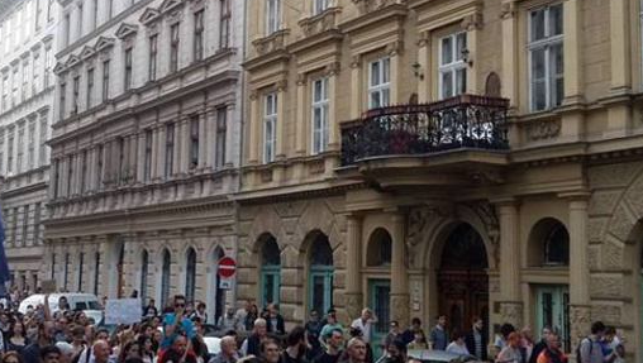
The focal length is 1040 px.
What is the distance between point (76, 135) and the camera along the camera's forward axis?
48322mm

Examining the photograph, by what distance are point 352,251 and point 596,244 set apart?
26.6ft

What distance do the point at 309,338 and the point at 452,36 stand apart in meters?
8.18

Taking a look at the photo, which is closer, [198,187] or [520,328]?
[520,328]

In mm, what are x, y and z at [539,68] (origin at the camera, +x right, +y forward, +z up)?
(4533, 21889, 2355)

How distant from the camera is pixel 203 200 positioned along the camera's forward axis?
3475cm

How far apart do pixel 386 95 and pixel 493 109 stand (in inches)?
186

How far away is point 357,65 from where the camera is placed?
2729 centimetres

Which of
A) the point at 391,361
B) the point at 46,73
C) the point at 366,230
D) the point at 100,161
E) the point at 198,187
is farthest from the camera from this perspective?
the point at 46,73

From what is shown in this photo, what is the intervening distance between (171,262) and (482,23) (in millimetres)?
18099

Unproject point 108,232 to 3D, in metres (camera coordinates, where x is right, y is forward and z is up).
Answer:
(-8.86, 42.81, -2.10)

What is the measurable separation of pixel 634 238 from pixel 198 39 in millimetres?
21291

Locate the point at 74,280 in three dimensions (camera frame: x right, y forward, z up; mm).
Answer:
(-11267, 46928, -4495)

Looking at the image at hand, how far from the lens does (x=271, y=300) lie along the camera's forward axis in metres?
31.5

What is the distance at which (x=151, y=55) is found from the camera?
41.4 metres

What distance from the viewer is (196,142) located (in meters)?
36.7

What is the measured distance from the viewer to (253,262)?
105 feet

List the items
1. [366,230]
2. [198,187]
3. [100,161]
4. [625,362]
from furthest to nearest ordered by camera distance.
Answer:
[100,161] > [198,187] > [366,230] > [625,362]

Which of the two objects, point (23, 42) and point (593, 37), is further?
point (23, 42)

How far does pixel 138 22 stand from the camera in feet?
140

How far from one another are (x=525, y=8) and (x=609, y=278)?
606 cm

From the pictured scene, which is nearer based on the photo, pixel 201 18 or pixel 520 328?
pixel 520 328

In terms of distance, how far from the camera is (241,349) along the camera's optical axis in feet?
59.6
